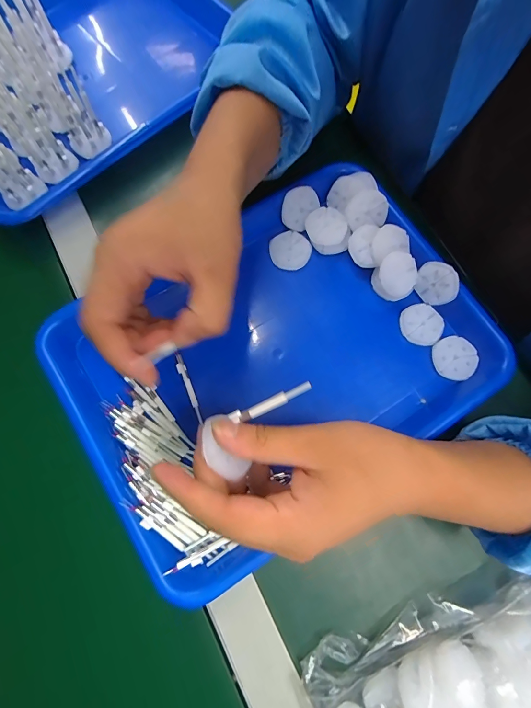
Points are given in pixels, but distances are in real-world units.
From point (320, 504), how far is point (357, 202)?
255mm

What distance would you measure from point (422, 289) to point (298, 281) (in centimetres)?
11.3

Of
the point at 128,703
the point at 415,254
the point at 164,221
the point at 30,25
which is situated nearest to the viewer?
the point at 164,221

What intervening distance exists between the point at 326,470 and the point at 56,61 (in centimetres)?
48.6

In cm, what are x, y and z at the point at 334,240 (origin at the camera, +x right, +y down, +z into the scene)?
(6.4, -10.4, 32.0)

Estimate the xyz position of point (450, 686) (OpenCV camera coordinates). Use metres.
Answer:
(0.118, 0.212, 0.222)

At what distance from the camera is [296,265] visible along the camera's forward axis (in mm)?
324

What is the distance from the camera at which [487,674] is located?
22.3 centimetres

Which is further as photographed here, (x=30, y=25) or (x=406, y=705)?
(x=30, y=25)

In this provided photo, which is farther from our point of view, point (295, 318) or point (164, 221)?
point (295, 318)

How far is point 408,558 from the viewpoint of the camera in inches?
11.28

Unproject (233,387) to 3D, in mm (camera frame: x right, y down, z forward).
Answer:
(-28, 30, 308)

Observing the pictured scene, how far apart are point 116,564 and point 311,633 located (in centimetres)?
62.1

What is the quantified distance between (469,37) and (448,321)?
0.19 m

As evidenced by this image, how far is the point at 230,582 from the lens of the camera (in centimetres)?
24.2

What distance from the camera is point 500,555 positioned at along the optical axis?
0.765 feet

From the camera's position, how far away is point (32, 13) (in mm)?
370

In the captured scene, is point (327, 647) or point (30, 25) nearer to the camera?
point (327, 647)

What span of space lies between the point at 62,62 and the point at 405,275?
0.42 m

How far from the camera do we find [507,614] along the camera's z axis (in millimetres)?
246

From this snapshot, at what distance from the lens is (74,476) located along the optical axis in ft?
2.48

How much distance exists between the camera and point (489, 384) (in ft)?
0.93

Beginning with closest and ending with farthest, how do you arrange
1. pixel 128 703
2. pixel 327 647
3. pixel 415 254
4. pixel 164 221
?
pixel 164 221
pixel 327 647
pixel 415 254
pixel 128 703
